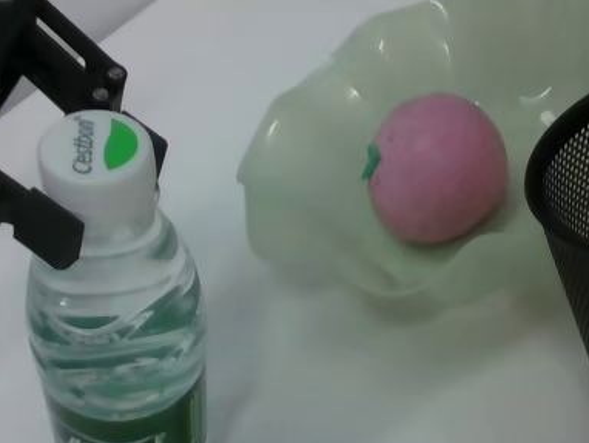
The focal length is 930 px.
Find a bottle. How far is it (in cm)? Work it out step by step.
Pixel: (119, 363)
Endpoints: (26, 315), (204, 312)
Apparent span = √((204 − 26)² + (315 − 312)²) = 178 px
Physical span ≈ 5.7 cm
Distance = focal length × physical span ÷ apparent span = 930 × 5.7 ÷ 178 = 29.8 cm
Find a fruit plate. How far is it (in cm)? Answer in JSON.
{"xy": [323, 247], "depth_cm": 40.0}
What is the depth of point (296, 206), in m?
0.436
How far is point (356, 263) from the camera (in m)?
0.390
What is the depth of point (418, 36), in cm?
48.8
